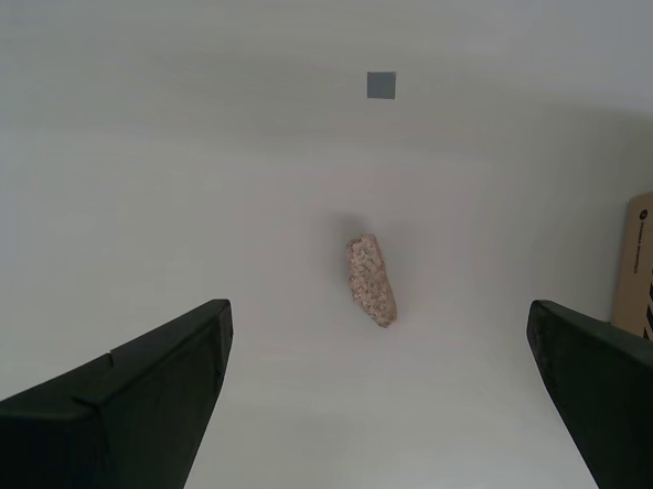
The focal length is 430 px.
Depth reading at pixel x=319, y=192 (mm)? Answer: 333mm
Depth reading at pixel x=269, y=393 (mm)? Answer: 321mm
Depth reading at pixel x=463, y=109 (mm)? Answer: 336mm
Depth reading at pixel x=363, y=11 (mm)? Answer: 346mm
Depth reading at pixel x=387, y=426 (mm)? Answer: 316mm
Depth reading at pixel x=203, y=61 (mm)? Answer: 345mm
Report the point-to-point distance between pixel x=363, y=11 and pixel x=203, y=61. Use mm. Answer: 134mm
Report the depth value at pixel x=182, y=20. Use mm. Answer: 349mm
